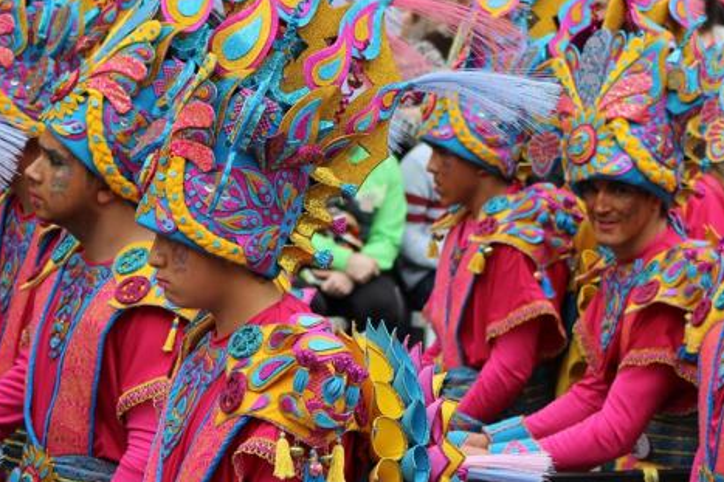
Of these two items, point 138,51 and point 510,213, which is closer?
point 138,51

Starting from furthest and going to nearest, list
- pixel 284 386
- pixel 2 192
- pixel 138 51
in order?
pixel 2 192 → pixel 138 51 → pixel 284 386

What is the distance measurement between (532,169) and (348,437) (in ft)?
18.0

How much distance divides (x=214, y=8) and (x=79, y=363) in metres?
1.05

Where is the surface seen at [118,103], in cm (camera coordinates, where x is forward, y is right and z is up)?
(1037, -60, 34)

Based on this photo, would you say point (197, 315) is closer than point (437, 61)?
Yes

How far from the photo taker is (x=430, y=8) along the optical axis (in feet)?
32.2

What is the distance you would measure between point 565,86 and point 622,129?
0.67 metres

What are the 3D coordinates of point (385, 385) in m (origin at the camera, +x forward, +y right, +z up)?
(8.84, 0.05, -0.31)

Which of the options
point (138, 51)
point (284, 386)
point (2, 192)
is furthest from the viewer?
point (2, 192)

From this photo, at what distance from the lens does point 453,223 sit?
14335mm

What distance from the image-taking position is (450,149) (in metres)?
14.0

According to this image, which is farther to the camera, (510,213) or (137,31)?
(510,213)

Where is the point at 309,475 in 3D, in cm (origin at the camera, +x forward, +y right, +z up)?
(837, -11, -47)

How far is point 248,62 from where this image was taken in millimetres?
8717

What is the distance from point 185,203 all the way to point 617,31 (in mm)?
4950

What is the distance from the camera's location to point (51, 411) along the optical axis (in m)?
10.9

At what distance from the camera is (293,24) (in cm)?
887

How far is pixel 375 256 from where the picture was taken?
20302 millimetres

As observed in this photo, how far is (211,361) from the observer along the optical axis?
29.2 ft

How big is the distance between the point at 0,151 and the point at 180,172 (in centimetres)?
115

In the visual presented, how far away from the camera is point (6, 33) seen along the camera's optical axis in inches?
470

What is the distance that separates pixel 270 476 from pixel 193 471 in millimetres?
297
